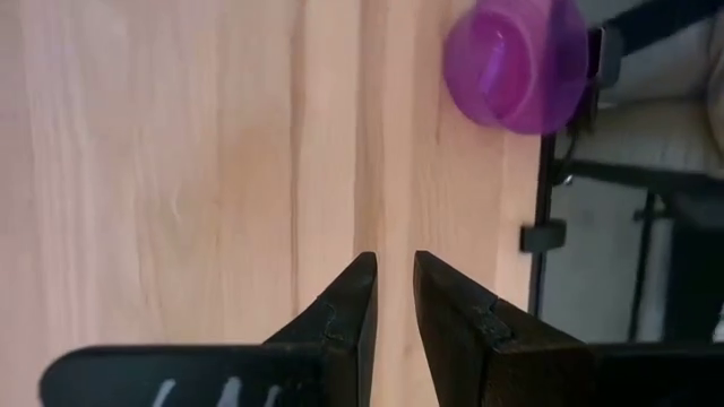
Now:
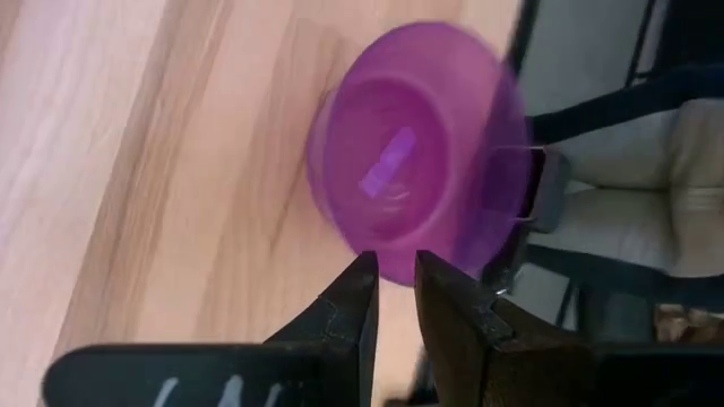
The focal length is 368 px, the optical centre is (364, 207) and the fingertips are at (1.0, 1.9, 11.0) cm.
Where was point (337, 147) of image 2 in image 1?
[462, 67]
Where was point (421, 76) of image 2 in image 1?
[501, 7]
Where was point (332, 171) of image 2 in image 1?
[457, 81]
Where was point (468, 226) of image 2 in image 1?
[551, 98]
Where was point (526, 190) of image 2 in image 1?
[589, 60]
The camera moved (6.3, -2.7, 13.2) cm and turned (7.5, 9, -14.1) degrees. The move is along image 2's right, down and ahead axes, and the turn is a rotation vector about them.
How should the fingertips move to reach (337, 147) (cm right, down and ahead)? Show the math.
Same point in image 1: (462, 67)
Lens distortion: small
With the camera's turn undone = (462, 67) rotated by (-7.5, -9, 14.1) degrees = (423, 142)
Shift in x = 423 - 337 = 86 px
Pixels from centre = 423 - 364 = 59 px
Depth = (focal length * move right - pixels from centre * move ahead) / shift = (368 * 6.3 - 59 * 13.2) / 86 = (2318.4 - 778.8) / 86 = 1539.6 / 86 = 17.9 cm
Right of the camera = (x - centre x) * depth / focal length = (337 - 364) * 17.9 / 368 = -1.3 cm
Down from the camera = (y - centre y) * depth / focal length = (147 - 207) * 17.9 / 368 = -2.9 cm
Offset = (right, down, depth) - fingertips = (-1.3, -2.9, 17.9) - (1.0, 1.9, 11.0) = (-2.3, -4.8, 6.9) cm
Between the fingers? no
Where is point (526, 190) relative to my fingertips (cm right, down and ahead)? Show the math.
Same point in image 1: (589, 60)
Lens distortion: small, but the parallax is too slight for a reliable depth
Depth by eye ~ 19.7 cm
Right of the camera = (x - centre x) * depth / focal length = (526 - 364) * 19.7 / 368 = 8.7 cm
Down from the camera = (y - centre y) * depth / focal length = (190 - 207) * 19.7 / 368 = -0.9 cm
Offset = (right, down, depth) - fingertips = (8.7, -0.9, 19.7) - (1.0, 1.9, 11.0) = (7.7, -2.8, 8.7) cm
Between the fingers? no
